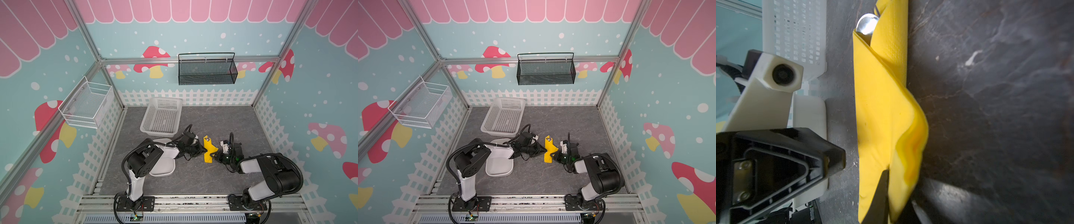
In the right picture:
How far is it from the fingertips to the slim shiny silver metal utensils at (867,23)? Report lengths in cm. 13 centimeters
